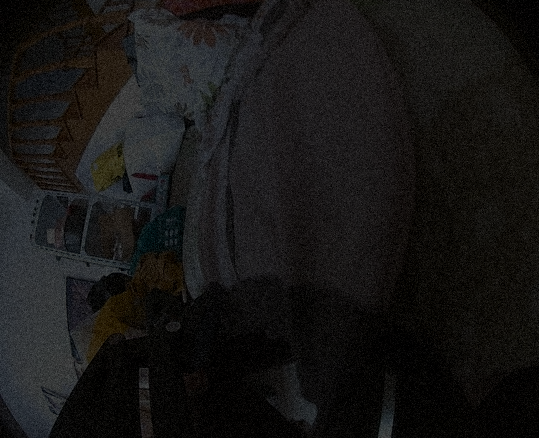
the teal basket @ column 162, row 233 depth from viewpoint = 31.4in
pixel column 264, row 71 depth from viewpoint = 7.2in
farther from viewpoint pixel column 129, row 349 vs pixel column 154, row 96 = pixel column 154, row 96
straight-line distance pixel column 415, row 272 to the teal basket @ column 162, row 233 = 34.9in
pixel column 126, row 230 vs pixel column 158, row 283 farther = pixel column 126, row 230
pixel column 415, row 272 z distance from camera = 2.4in
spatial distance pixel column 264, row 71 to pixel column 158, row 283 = 29.9in
